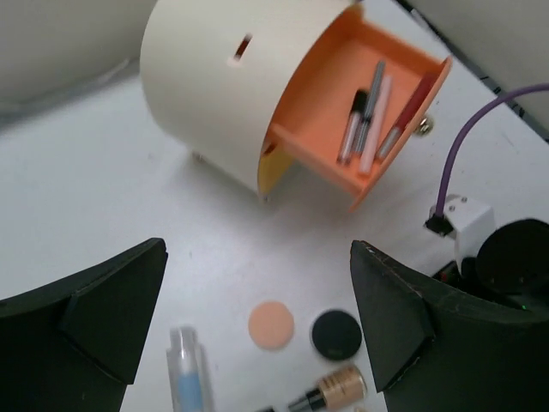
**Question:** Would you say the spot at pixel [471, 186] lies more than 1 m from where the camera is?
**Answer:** No

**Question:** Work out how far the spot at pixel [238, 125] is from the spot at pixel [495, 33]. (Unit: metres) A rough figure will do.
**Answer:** 0.61 m

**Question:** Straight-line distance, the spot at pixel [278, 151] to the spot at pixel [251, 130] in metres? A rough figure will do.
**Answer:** 0.05 m

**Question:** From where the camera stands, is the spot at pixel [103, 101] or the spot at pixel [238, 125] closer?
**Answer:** The spot at pixel [238, 125]

